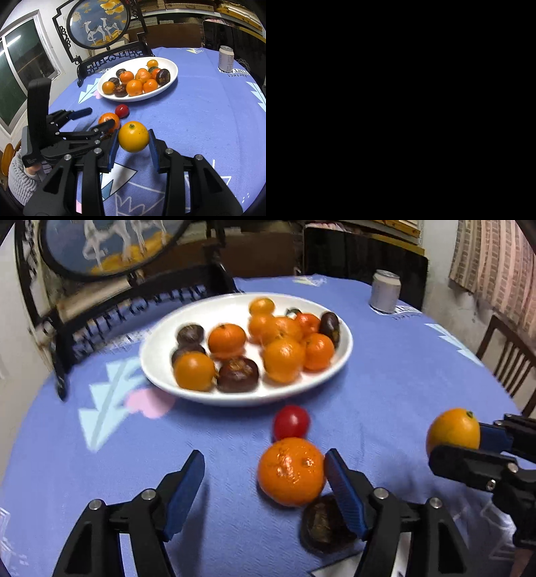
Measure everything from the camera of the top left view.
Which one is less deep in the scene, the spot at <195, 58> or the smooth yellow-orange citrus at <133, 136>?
The smooth yellow-orange citrus at <133, 136>.

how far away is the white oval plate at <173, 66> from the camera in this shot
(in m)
Roughly 0.283 meters.

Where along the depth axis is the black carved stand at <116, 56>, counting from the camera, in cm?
Roughly 45.8 centimeters.

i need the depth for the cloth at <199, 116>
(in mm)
Roughly 174 millimeters.

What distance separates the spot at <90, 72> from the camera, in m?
Roughly 0.489 meters.

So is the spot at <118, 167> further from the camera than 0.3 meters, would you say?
No.

